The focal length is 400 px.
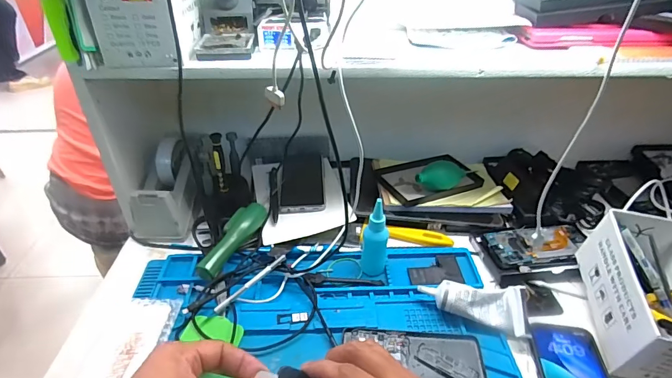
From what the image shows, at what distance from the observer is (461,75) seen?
0.51 metres

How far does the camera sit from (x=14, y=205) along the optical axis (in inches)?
78.39

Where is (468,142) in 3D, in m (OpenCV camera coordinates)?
(0.258, -0.092, 0.781)

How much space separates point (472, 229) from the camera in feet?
2.10

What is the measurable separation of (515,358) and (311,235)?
32.2 centimetres

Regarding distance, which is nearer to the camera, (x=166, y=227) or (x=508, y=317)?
(x=508, y=317)

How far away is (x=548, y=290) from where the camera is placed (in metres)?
0.55

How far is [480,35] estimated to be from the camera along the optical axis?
22.30 inches

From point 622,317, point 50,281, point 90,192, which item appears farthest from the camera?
point 50,281

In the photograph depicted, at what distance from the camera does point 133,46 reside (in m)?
0.48

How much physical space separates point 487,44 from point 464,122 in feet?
0.72

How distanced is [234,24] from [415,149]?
0.41 metres

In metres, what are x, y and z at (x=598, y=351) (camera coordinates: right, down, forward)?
(0.310, 0.191, 0.472)

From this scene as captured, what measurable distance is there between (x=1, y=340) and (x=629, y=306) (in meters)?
1.77

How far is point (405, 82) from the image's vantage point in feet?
2.48

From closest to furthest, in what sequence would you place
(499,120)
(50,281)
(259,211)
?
(259,211) < (499,120) < (50,281)

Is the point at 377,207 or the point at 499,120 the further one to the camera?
the point at 499,120

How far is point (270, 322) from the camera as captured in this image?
50.5cm

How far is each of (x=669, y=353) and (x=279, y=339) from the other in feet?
1.35

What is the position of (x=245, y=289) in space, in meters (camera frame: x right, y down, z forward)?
(-0.120, 0.132, 0.529)

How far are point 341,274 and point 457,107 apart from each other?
39.2 cm

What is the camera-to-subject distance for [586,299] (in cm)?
53.0

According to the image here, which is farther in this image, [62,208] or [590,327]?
[62,208]
